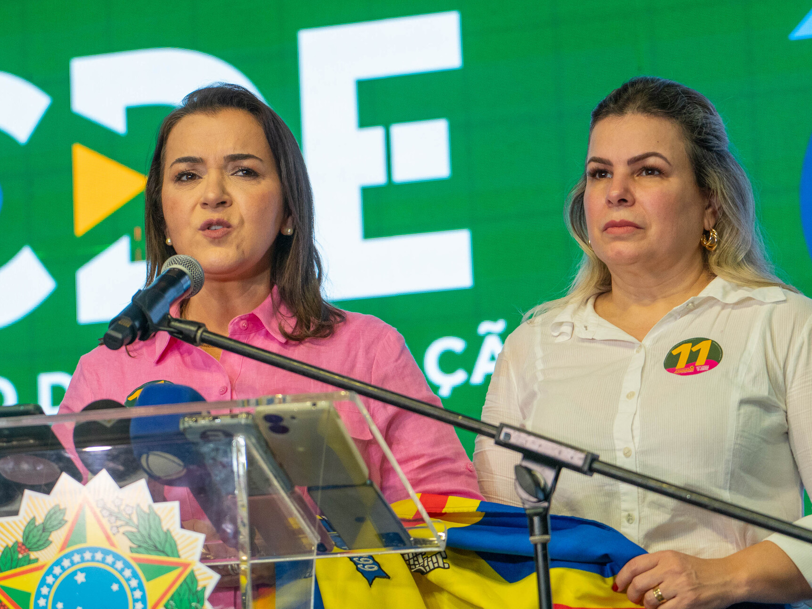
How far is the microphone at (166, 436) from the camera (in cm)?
434.9
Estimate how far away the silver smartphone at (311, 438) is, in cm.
435.3
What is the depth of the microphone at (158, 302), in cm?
443.7
